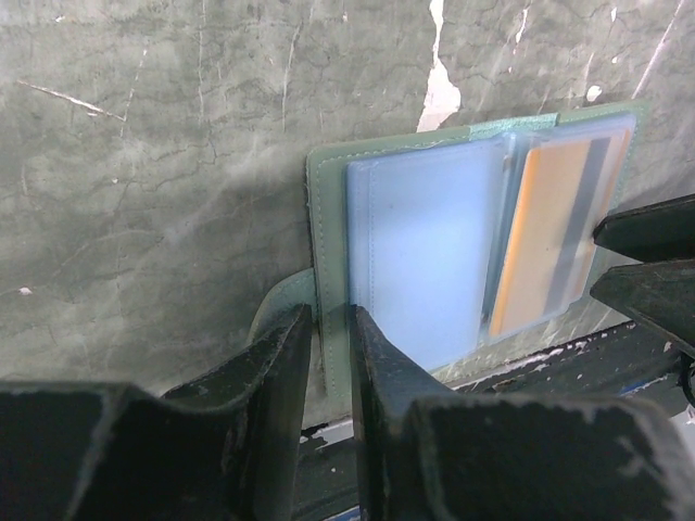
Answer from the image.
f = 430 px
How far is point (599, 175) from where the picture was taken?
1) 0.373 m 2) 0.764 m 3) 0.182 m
3
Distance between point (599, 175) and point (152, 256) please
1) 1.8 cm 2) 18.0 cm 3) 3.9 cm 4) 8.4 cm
2
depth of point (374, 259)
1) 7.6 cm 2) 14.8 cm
2
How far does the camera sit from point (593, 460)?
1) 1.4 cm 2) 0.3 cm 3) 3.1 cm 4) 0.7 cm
3
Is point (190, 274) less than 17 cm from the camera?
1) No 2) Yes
2
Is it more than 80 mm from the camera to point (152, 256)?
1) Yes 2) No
1
